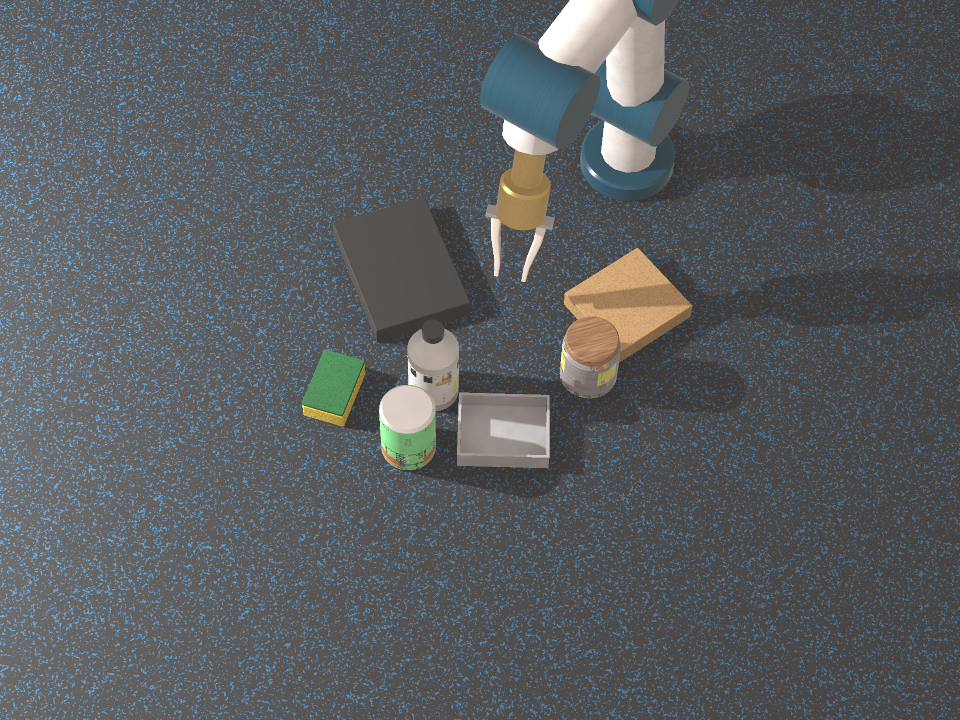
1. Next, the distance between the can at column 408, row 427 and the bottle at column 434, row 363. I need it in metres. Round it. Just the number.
0.1
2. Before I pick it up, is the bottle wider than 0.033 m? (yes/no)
Yes.
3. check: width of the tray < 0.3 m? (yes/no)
Yes.
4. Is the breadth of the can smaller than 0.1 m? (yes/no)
Yes.
